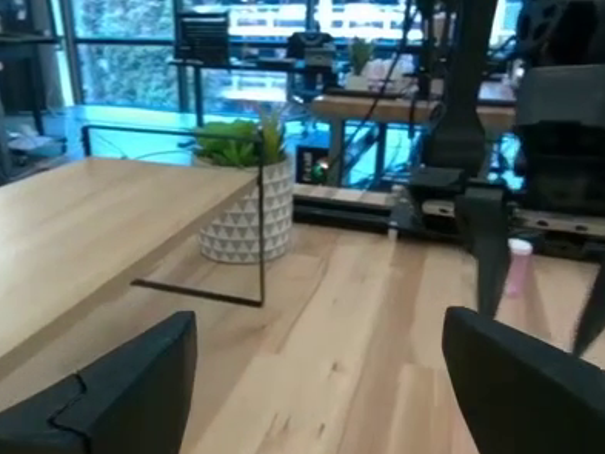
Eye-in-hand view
the point at x=504, y=213 observed depth: 29.6 centimetres
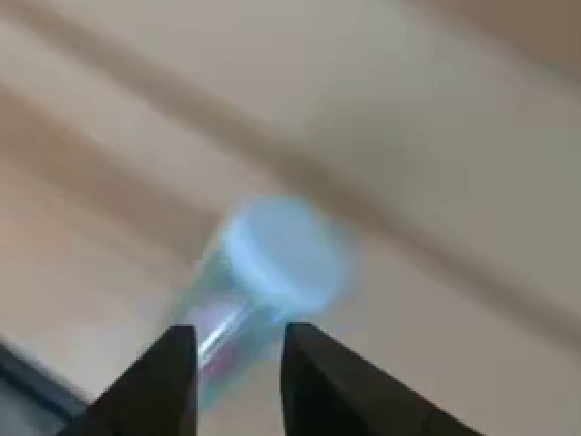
the point at x=141, y=228 observed depth: 16.6 centimetres
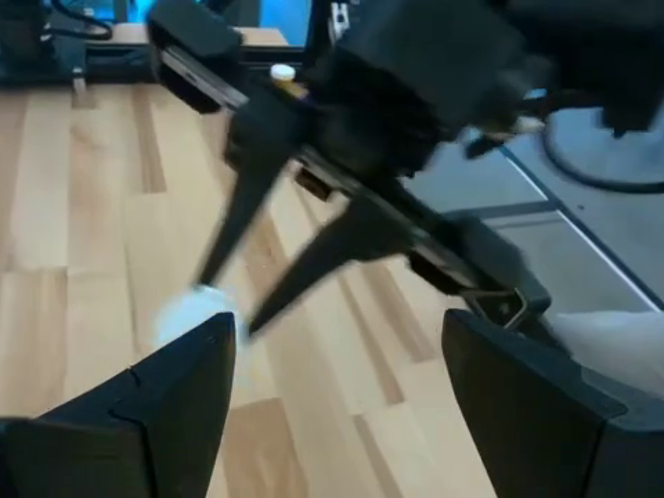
the point at x=509, y=421 observed depth: 8.1 centimetres
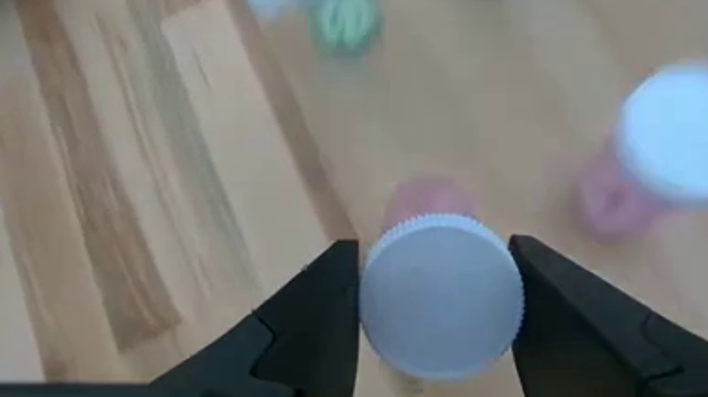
the point at x=675, y=238 observed depth: 15.9 centimetres
